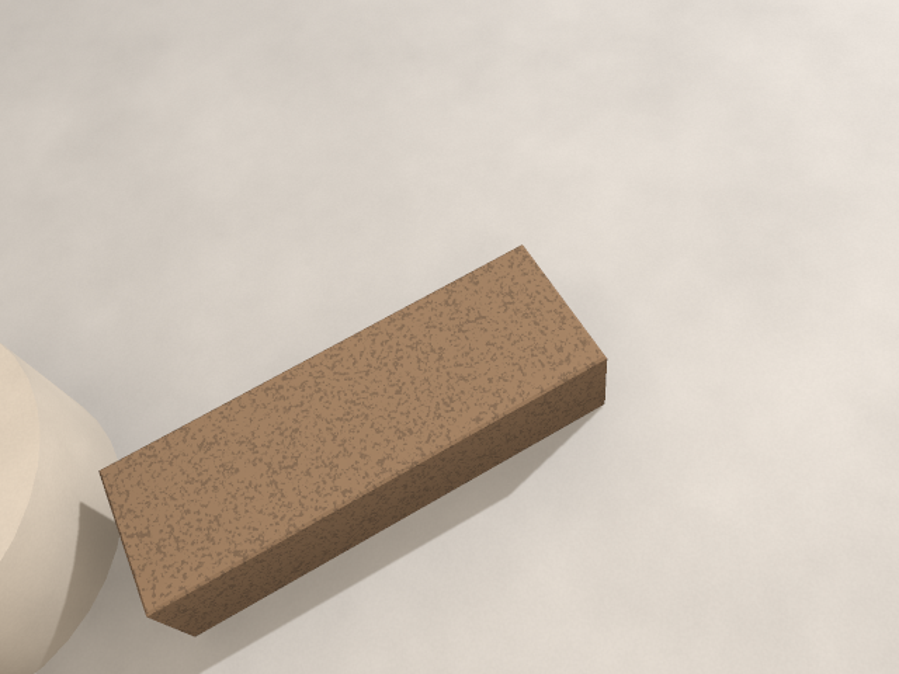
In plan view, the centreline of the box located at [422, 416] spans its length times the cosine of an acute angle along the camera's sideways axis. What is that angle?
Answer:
About 28°
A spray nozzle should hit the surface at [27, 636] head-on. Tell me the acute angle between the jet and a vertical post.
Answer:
About 90°
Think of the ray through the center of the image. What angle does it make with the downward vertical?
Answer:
About 30°
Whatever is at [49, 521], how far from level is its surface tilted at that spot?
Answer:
About 90°
